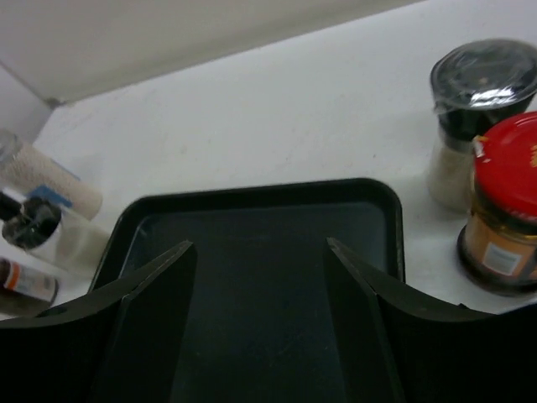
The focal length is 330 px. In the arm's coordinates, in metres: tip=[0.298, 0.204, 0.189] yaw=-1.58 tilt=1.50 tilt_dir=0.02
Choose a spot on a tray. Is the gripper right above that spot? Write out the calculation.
Tray: pixel (260, 342)
Spot straight below the gripper: (341, 335)
Gap right in the image: about -0.074 m
Gap up in the image: about 0.001 m
Image right, in the arm's axes = (cos(yaw), sin(yaw)) = (cos(-1.58), sin(-1.58)) = (-0.009, -1.000)
Image up, in the arm's axes = (-sin(yaw), cos(yaw)) = (1.000, -0.009)
Move = gap right * image right + gap up * image up = -0.074 * (-0.009, -1.000) + 0.001 * (1.000, -0.009) = (0.002, 0.074) m
New position = tip + move = (0.298, 0.204) + (0.002, 0.074) = (0.300, 0.278) m
Distance to move = sqrt(0.002^2 + 0.074^2) = 0.074 m
Lined up (within 0.02 m)? 0.074 >= 0.02, so no
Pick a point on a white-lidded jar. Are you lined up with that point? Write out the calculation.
White-lidded jar: pixel (32, 174)
Spot straight below the gripper: (341, 335)
Gap right in the image: about -0.335 m
Gap up in the image: about 0.198 m
Image right, in the arm's axes = (cos(yaw), sin(yaw)) = (cos(-1.58), sin(-1.58)) = (-0.009, -1.000)
Image up, in the arm's axes = (-sin(yaw), cos(yaw)) = (1.000, -0.009)
Move = gap right * image right + gap up * image up = -0.335 * (-0.009, -1.000) + 0.198 * (1.000, -0.009) = (0.201, 0.333) m
New position = tip + move = (0.298, 0.204) + (0.201, 0.333) = (0.499, 0.537) m
Distance to move = sqrt(0.201^2 + 0.333^2) = 0.389 m
Lined up (within 0.02 m)? 0.389 >= 0.02, so no
